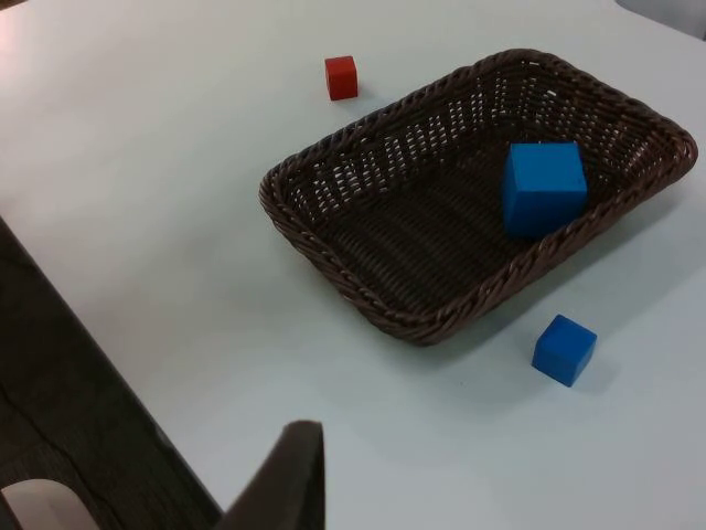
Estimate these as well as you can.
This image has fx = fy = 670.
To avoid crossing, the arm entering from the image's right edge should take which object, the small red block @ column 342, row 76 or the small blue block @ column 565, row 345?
The small blue block

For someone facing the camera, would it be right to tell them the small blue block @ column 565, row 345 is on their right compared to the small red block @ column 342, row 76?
No

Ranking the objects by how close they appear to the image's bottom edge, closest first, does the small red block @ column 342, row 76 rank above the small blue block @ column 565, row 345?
No

